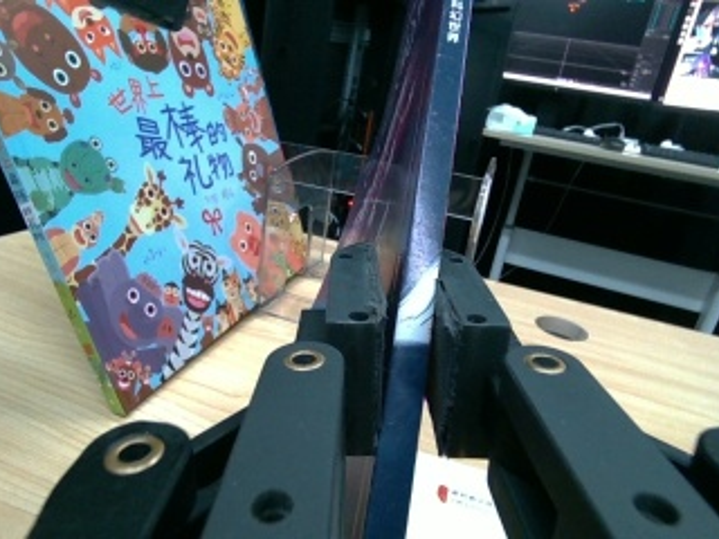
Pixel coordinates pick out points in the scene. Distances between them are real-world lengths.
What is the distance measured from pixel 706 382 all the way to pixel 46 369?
514 mm

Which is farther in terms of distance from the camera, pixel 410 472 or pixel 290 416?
pixel 410 472

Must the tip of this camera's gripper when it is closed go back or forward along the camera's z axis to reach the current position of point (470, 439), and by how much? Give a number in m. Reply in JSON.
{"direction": "back", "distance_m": 0.032}

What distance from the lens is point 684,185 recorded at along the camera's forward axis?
65.49 inches

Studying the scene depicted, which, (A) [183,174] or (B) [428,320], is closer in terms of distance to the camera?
(B) [428,320]

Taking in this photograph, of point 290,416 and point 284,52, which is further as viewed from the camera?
point 284,52

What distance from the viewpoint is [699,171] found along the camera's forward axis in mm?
1277

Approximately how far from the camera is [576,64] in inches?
65.47

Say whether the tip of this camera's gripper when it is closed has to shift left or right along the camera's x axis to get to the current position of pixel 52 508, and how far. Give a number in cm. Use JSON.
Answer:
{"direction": "left", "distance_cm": 3.9}

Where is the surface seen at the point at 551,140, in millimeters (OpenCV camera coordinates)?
(568, -382, 1443)

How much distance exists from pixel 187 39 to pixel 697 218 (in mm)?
1854

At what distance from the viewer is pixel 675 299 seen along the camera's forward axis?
1732 mm

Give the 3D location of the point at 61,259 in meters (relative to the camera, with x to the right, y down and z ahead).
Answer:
(-0.158, -0.005, 0.256)

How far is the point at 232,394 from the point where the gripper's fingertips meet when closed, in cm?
23.4

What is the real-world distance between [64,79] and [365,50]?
1.929 m

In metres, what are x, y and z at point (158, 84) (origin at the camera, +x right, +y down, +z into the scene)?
(-0.140, -0.129, 0.337)

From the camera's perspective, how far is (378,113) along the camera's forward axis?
2.050 m

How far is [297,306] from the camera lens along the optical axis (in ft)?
1.415

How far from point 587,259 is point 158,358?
180.1 centimetres

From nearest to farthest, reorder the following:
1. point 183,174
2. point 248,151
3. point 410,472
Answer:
point 410,472, point 183,174, point 248,151

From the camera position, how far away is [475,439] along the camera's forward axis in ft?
0.262

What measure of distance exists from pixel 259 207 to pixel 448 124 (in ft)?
1.197

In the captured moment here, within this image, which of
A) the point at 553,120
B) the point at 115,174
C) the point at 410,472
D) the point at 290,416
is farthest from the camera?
the point at 553,120

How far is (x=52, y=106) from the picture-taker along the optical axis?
0.263 meters

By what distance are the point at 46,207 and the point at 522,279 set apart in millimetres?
1972

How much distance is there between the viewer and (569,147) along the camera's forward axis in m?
1.388

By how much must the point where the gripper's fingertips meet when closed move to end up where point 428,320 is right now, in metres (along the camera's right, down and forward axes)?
(0.004, 0.000, -0.026)
